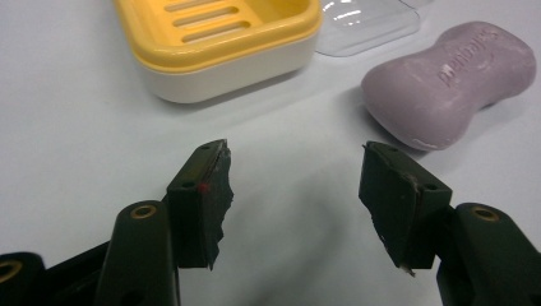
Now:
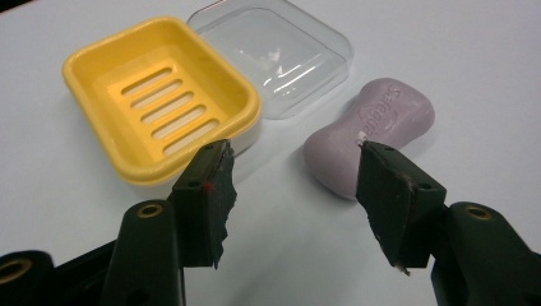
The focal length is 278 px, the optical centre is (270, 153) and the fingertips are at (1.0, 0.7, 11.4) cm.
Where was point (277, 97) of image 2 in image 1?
[336, 26]
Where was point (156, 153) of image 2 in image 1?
[174, 39]
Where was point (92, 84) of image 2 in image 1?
out of view
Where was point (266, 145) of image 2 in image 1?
[312, 78]
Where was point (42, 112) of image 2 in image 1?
out of view
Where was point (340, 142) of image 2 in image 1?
[417, 70]
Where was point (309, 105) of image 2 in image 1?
[370, 47]
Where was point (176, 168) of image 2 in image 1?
[200, 62]
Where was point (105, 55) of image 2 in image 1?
out of view
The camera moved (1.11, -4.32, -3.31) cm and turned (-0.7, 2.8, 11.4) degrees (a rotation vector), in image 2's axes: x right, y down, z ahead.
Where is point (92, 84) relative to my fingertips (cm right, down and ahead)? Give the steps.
In image 1: out of view, so can't triangulate
Depth by eye ~ 20.1 cm
Right of the camera = (x - centre x) * depth / focal length = (92 - 270) * 20.1 / 278 = -12.9 cm
Down from the camera = (y - centre y) * depth / focal length = (84 - 153) * 20.1 / 278 = -5.0 cm
Offset = (right, down, depth) - fingertips = (-12.9, -5.0, 20.1) - (1.0, 0.7, 11.4) = (-13.9, -5.7, 8.7) cm
If I closed now, would that point be between the fingertips? no
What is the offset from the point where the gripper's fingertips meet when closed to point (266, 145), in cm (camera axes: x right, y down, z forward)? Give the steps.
In image 1: (312, 78)
Lens distortion: small
With the camera's turn undone = (312, 78) rotated by (0.7, -2.8, -11.4) degrees = (282, 69)
Disparity in y = 69 - 145 = -76 px
Pixels from centre = 69 - 153 = -84 px
Depth = (focal length * move down - pixels from centre * move ahead) / disparity = (278 * (-4.32) - (-84) * (-3.31)) / (-76) = (-1200.96 - 278.04) / (-76) = -1479 / (-76) = 19.5 cm
Right of the camera = (x - centre x) * depth / focal length = (266 - 270) * 19.5 / 278 = -0.3 cm
Down from the camera = (y - centre y) * depth / focal length = (145 - 153) * 19.5 / 278 = -0.6 cm
Offset = (right, down, depth) - fingertips = (-0.3, -0.6, 19.5) - (1.0, 0.7, 11.4) = (-1.3, -1.3, 8.1) cm
If I closed now, would that point be between the fingertips? no
